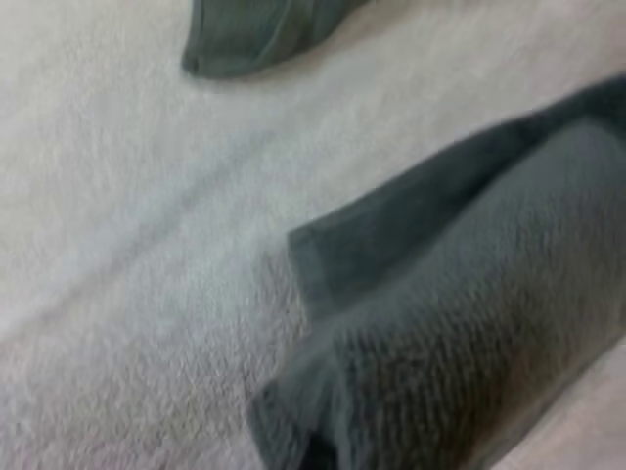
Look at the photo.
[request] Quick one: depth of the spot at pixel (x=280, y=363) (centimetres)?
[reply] Estimated at 31.4 cm.
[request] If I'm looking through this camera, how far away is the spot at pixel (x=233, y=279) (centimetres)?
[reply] That's 32.4 cm.
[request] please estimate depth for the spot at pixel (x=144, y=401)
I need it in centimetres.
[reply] 30.5 cm from the camera.
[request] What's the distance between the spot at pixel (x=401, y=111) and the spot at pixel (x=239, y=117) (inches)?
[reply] Around 3.8 in.
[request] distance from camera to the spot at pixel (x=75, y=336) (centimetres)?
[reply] Maybe 31.0 cm.
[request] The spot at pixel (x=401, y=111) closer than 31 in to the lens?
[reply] yes
